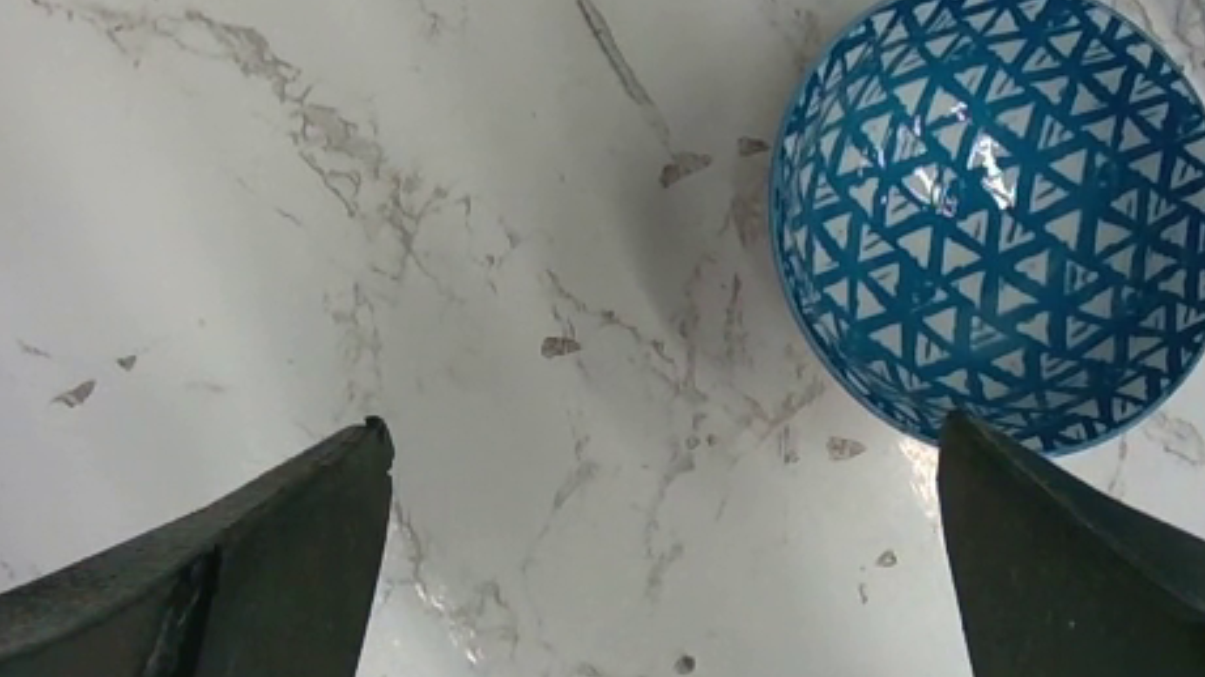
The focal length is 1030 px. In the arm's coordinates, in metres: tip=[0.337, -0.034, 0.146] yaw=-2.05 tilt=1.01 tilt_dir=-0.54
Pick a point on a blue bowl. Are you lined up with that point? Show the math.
Blue bowl: pixel (1005, 189)
Spot straight below the gripper: (623, 446)
Offset right in the image ≈ 0.108 m
Offset up in the image ≈ 0.072 m
Image right, in the arm's axes = (cos(yaw), sin(yaw)) = (cos(-2.05), sin(-2.05)) = (-0.461, -0.887)
Image up, in the arm's axes = (-sin(yaw), cos(yaw)) = (0.887, -0.461)
Move = offset right * image right + offset up * image up = 0.108 * (-0.461, -0.887) + 0.072 * (0.887, -0.461) = (0.014, -0.129) m
New position = tip + move = (0.337, -0.034) + (0.014, -0.129) = (0.351, -0.163) m
Length of the move = sqrt(0.014^2 + (-0.129)^2) = 0.130 m
Lined up (within 0.02 m)? 0.130 >= 0.02, so no
